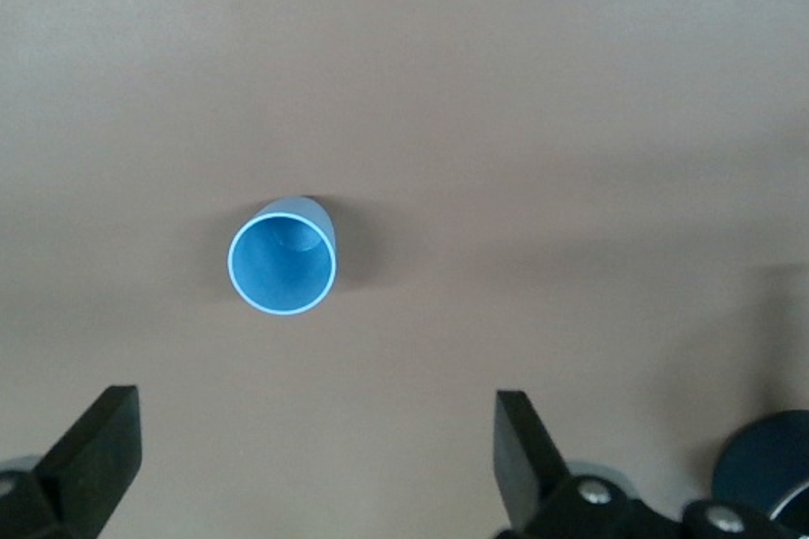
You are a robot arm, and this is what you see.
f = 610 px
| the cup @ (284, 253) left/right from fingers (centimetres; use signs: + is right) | -5 |
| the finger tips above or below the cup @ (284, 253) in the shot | below |
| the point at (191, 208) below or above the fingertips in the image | above |
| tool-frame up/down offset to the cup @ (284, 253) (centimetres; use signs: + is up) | -4 |
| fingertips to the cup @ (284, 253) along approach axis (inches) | 14 |
